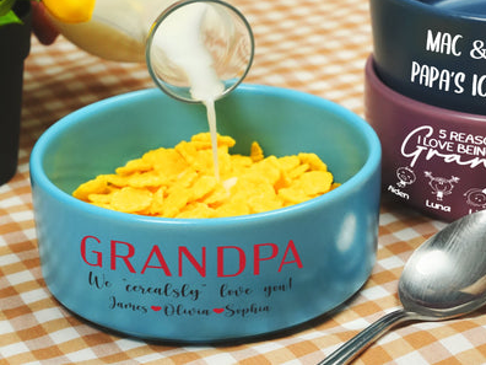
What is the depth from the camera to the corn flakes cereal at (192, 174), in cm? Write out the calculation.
Opposite edges: (78, 186), (338, 184)
True size across the view: about 12.4 cm
Size in pixels = sqrt((338 - 78)^2 + (186 - 184)^2) = 260 px
Focal length: about 1760 px
Depth = focal length * true size / size in pixels = 1760 * 12.4 / 260 = 83.9 cm
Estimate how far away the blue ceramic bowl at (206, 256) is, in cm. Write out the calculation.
Opposite edges: (32, 208), (380, 208)
True size across the view: about 15.4 cm
Size in pixels = 380 - 32 = 348 px
Depth = focal length * true size / size in pixels = 1760 * 15.4 / 348 = 77.9 cm
